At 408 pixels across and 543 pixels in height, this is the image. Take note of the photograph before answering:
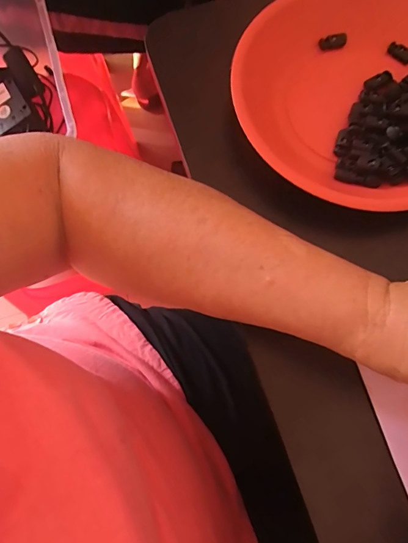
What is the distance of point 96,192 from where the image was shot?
0.745ft

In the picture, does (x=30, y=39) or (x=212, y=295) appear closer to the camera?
(x=212, y=295)

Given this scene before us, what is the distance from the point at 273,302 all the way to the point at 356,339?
0.143 ft

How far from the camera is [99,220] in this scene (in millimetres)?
227

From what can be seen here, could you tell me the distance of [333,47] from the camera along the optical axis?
314 mm

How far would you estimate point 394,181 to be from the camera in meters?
0.269

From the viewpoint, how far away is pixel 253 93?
0.284 meters

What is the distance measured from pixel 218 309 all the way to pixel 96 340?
190mm

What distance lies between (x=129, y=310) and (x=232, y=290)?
0.716ft

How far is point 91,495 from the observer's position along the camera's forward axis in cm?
16.7

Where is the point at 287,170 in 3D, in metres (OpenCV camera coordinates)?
(0.059, -0.071, 0.270)

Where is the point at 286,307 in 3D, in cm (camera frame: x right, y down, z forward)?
(4.3, 1.9, 19.8)

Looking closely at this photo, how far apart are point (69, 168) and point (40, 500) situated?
173 millimetres

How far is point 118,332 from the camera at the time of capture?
1.257ft

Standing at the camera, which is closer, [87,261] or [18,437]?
[18,437]

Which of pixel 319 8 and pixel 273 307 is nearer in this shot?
pixel 273 307

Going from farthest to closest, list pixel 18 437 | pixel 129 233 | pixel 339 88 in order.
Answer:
pixel 339 88
pixel 129 233
pixel 18 437

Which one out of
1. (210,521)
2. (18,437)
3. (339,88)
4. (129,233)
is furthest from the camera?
(339,88)

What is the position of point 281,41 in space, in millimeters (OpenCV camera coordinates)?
(61, -182, 304)

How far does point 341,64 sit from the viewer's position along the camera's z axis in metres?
0.315

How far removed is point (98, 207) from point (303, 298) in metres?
0.128

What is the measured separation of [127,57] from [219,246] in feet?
4.073

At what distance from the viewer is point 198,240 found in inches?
8.48
